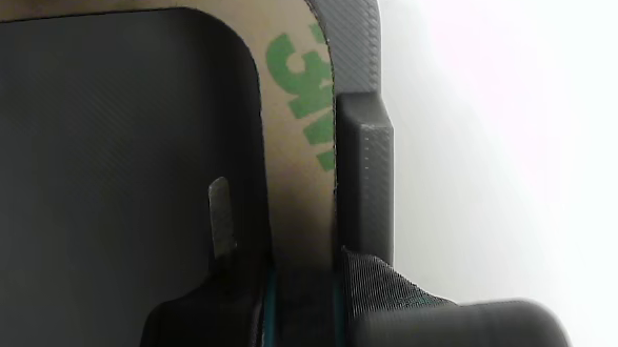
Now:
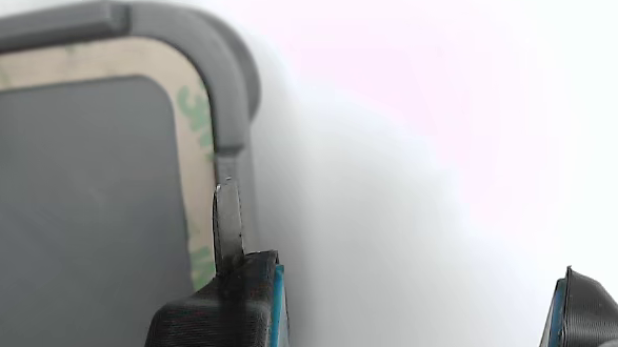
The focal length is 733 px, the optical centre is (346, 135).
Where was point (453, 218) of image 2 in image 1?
[571, 164]
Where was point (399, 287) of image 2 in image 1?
[498, 243]
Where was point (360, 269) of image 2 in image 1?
[455, 221]
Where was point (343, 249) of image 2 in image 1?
[438, 197]
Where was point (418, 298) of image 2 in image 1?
[518, 256]
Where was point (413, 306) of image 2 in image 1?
[510, 266]
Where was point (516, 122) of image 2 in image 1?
out of view
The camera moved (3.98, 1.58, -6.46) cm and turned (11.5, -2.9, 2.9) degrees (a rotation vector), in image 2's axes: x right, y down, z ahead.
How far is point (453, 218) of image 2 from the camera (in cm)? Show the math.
Same point in image 1: (571, 164)
Lens distortion: too large to triangulate
Estimated depth ≈ 26.4 cm
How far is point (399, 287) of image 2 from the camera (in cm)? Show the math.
Same point in image 1: (498, 243)
Lens distortion: small
With the camera's turn undone = (498, 243) rotated by (-11.5, 2.9, -2.9) degrees = (556, 393)
Disparity in x = 556 - 399 = 157 px
Pixels from centre = 556 - 346 = 210 px
Depth = (focal length * move right - pixels from centre * move ahead) / disparity = (733 * 3.98 - 210 * (-6.46)) / 157 = (2917.34 - (-1356.6)) / 157 = 4273.94 / 157 = 27.2 cm
